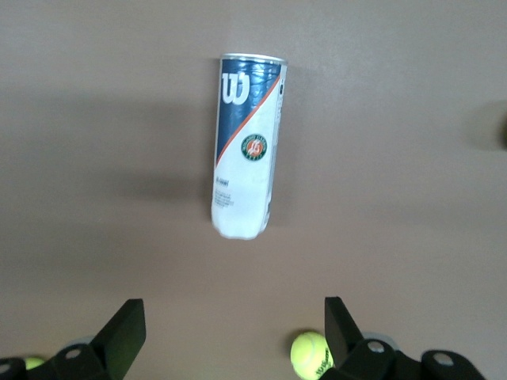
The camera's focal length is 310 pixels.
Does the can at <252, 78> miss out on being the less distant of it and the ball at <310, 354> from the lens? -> no
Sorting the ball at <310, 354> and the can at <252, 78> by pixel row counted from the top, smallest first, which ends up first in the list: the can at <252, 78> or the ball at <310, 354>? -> the can
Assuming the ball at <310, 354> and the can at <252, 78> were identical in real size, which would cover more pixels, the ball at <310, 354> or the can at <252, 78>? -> the can
